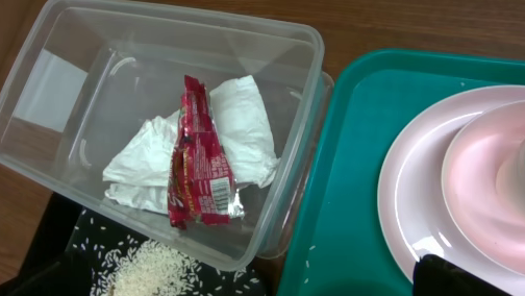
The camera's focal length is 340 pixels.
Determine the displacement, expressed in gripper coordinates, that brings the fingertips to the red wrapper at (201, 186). 4.6 cm to the left, 9.0 cm down and 18.4 cm forward
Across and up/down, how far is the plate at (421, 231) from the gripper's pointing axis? 13.7 cm to the right and 10.9 cm down
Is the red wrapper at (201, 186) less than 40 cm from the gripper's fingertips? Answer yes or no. yes
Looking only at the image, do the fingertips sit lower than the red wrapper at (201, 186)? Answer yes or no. yes
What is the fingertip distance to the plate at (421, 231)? about 22.8 cm
